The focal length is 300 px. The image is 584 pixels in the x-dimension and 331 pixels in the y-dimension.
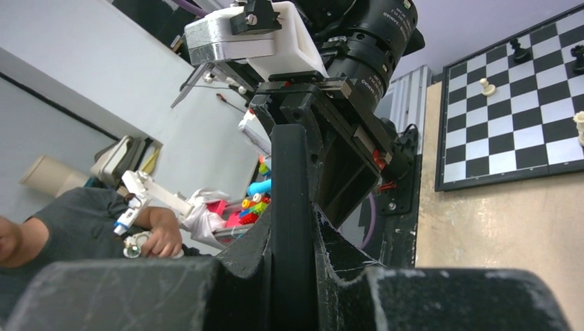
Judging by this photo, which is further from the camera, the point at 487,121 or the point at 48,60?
the point at 48,60

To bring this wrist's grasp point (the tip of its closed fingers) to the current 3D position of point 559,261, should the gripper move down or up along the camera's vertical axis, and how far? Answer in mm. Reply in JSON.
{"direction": "down", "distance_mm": 84}

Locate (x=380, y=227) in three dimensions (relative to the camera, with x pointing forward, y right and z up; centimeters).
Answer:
(57.7, 16.0, -11.1)

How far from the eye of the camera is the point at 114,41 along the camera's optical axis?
253.1cm

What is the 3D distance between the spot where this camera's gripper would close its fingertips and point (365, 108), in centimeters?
9.5

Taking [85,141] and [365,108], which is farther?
[85,141]

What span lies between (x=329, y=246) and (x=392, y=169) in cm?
52.3

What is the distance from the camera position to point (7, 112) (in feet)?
7.224

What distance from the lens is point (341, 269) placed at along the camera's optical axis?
71mm

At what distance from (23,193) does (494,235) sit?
2811 mm

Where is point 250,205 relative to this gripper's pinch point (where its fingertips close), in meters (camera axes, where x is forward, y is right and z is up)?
(0.790, -0.146, -0.087)

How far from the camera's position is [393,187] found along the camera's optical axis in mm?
597

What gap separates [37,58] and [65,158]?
2.448 ft

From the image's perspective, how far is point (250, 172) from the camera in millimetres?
3029

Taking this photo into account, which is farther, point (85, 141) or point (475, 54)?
point (85, 141)

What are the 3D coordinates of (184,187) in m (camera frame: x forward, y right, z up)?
(2.589, -0.984, -0.153)

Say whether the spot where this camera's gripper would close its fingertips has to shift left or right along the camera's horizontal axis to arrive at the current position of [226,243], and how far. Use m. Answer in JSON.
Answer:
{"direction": "left", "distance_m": 0.247}

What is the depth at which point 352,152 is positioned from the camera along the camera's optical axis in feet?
0.692

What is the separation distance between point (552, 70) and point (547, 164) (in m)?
0.173

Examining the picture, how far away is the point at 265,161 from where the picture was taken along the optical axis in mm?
980

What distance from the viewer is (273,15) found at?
0.532ft

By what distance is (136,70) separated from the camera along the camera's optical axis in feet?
8.459

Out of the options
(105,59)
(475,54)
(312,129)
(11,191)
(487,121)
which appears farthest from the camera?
(105,59)

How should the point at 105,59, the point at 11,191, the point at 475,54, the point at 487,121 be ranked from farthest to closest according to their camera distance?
the point at 105,59 > the point at 11,191 > the point at 475,54 > the point at 487,121

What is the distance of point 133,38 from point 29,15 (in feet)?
2.274

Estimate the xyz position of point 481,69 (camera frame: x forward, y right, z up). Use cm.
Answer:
(57.5, 35.6, 19.3)

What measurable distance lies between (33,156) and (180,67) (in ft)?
4.545
